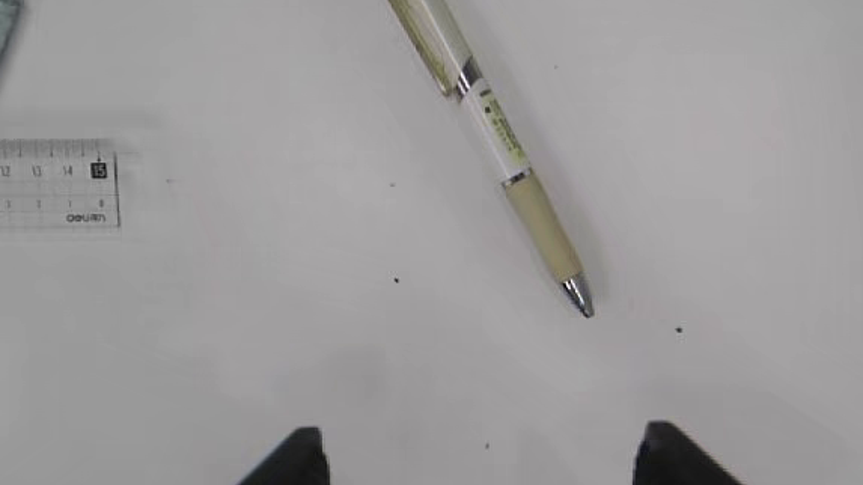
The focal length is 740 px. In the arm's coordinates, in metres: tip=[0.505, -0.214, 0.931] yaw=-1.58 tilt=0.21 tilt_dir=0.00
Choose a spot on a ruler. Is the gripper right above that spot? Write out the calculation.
Ruler: at (57, 183)
Going straight down, the gripper lands at: (470, 278)
Gap right in the image ≈ -0.133 m
Gap up in the image ≈ 0.034 m
Image right, in the arm's axes = (cos(yaw), sin(yaw)) = (cos(-1.58), sin(-1.58)) = (-0.009, -1.000)
Image up, in the arm's axes = (-sin(yaw), cos(yaw)) = (1.000, -0.009)
Move = gap right × image right + gap up × image up = -0.133 × (-0.009, -1.000) + 0.034 × (1.000, -0.009) = (0.035, 0.133) m
Goal = tip + move = (0.505, -0.214) + (0.035, 0.133) = (0.540, -0.081) m
Distance to move = √(0.035² + 0.133²) = 0.138 m
Lined up (within 0.02 m)? 0.138 ≥ 0.02, so no
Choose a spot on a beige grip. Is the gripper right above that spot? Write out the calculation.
Beige grip: at (527, 195)
Going straight down, the gripper lands at: (470, 278)
Gap right in the image ≈ 0.019 m
Gap up in the image ≈ 0.030 m
Image right, in the arm's axes = (cos(yaw), sin(yaw)) = (cos(-1.58), sin(-1.58)) = (-0.009, -1.000)
Image up, in the arm's axes = (-sin(yaw), cos(yaw)) = (1.000, -0.009)
Move = gap right × image right + gap up × image up = 0.019 × (-0.009, -1.000) + 0.030 × (1.000, -0.009) = (0.030, -0.019) m
Goal = tip + move = (0.505, -0.214) + (0.030, -0.019) = (0.535, -0.233) m
Distance to move = √(0.030² + (-0.019)²) = 0.036 m
Lined up (within 0.02 m)? 0.036 ≥ 0.02, so no
